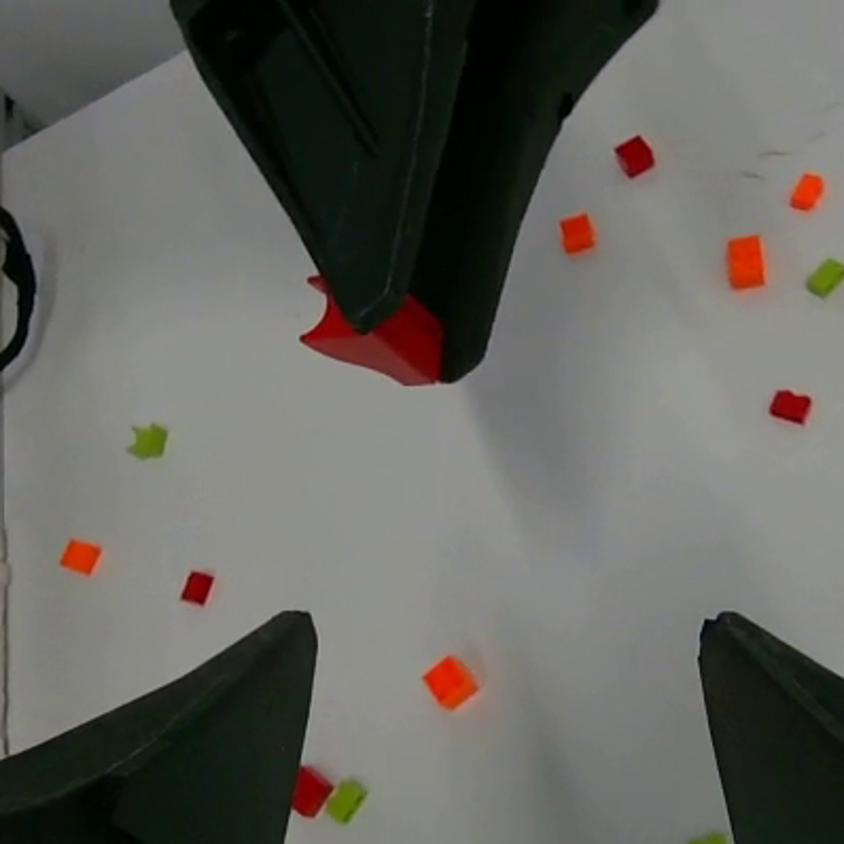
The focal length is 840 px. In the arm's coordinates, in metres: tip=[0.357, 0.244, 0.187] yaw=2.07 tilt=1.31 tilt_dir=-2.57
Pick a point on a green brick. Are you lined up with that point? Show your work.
Green brick: at (828, 276)
Where the gripper would land, going straight down: (662, 788)
Gap right in the image ≈ 0.097 m
Gap up in the image ≈ 0.220 m
Image right, in the arm's axes = (cos(yaw), sin(yaw)) = (cos(2.07), sin(2.07)) = (-0.479, 0.878)
Image up, in the arm's axes = (-sin(yaw), cos(yaw)) = (-0.878, -0.479)
Move = gap right · image right + gap up · image up = 0.097 · (-0.479, 0.878) + 0.220 · (-0.878, -0.479) = (-0.240, -0.020) m
New position = tip + move = (0.357, 0.244) + (-0.240, -0.020) = (0.117, 0.224) m
Distance to move = √((-0.240)² + (-0.020)²) = 0.241 m
Lined up (within 0.02 m)? 0.241 ≥ 0.02, so no
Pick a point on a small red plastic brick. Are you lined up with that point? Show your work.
Small red plastic brick: at (314, 789)
Where the gripper would land, going straight down: (662, 788)
Gap right in the image ≈ -0.149 m
Gap up in the image ≈ 0.006 m
Image right, in the arm's axes = (cos(yaw), sin(yaw)) = (cos(2.07), sin(2.07)) = (-0.479, 0.878)
Image up, in the arm's axes = (-sin(yaw), cos(yaw)) = (-0.878, -0.479)
Move = gap right · image right + gap up · image up = -0.149 · (-0.479, 0.878) + 0.006 · (-0.878, -0.479) = (0.066, -0.134) m
New position = tip + move = (0.357, 0.244) + (0.066, -0.134) = (0.423, 0.110) m
Distance to move = √(0.066² + (-0.134)²) = 0.149 m
Lined up (within 0.02 m)? 0.149 ≥ 0.02, so no
